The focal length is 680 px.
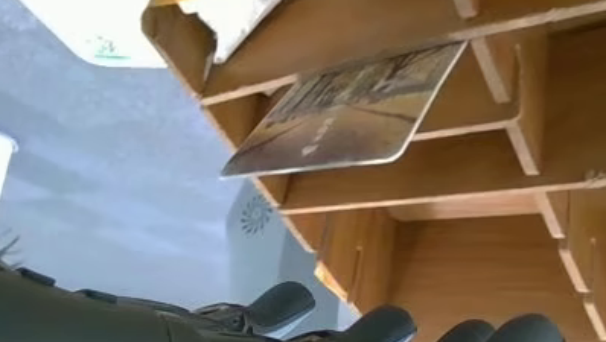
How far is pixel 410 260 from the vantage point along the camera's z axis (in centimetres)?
29.8

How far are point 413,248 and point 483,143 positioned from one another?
104 mm

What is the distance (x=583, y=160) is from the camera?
0.179 metres

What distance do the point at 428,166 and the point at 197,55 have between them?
84 mm

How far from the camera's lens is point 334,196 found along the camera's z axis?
23.9cm

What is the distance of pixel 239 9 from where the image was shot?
0.210 meters

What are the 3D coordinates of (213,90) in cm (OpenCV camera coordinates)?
(-2.8, -2.6, 22.5)

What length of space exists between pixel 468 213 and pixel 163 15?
14.9 centimetres

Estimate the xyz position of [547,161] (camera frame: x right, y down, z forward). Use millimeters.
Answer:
(69, -3, 186)

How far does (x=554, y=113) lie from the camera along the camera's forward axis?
0.628ft

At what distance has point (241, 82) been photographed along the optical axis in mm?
216

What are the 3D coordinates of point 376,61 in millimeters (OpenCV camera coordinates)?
(20, -29, 183)

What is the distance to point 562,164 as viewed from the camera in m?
0.183

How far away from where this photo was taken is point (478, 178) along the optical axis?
0.201m

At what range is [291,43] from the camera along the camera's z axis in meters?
0.206
